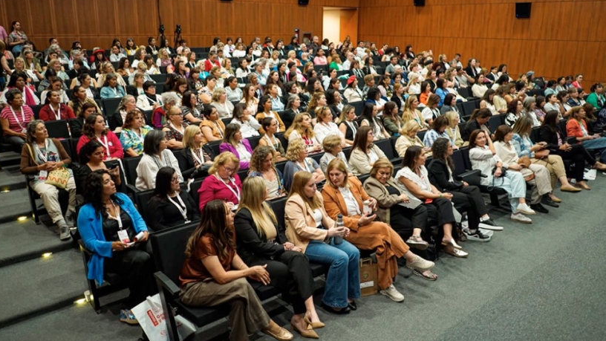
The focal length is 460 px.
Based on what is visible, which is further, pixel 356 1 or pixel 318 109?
pixel 356 1

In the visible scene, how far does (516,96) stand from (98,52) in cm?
841

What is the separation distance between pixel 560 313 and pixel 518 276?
0.56 metres

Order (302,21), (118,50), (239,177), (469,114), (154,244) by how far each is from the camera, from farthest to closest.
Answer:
1. (302,21)
2. (118,50)
3. (469,114)
4. (239,177)
5. (154,244)

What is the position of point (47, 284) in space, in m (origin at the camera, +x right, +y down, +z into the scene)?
(-1.96, 0.87, 3.52)

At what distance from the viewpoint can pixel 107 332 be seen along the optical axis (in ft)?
10.1

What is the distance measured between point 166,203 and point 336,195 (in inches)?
52.8

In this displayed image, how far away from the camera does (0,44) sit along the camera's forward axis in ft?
24.7

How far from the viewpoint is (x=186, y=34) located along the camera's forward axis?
528 inches

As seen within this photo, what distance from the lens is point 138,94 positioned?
272 inches

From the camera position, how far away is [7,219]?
170 inches

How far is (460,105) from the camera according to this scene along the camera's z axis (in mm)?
8252

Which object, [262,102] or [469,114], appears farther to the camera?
[469,114]

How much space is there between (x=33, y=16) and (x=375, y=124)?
920 centimetres

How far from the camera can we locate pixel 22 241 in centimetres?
400

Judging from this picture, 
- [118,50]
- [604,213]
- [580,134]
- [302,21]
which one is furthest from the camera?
[302,21]

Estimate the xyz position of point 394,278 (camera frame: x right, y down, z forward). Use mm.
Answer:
(759, 896, 3785)

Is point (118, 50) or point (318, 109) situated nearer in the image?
point (318, 109)

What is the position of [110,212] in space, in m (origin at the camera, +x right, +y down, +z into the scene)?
(-1.39, 0.31, 3.31)

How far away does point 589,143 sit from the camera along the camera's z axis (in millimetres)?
6944

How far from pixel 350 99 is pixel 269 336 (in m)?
6.00

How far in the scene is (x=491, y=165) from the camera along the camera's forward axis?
526cm

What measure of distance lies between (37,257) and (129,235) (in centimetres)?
116
